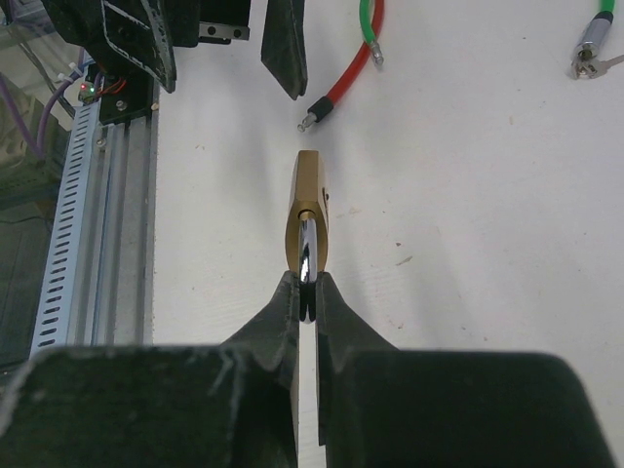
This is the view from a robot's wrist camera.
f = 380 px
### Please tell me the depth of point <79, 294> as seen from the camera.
Somewhere near 376 mm.

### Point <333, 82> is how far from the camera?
Depth: 436 mm.

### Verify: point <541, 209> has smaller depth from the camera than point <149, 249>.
Yes.

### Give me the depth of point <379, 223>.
344 mm.

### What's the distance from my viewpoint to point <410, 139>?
379 mm from the camera.

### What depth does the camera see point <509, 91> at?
That's 383 mm.

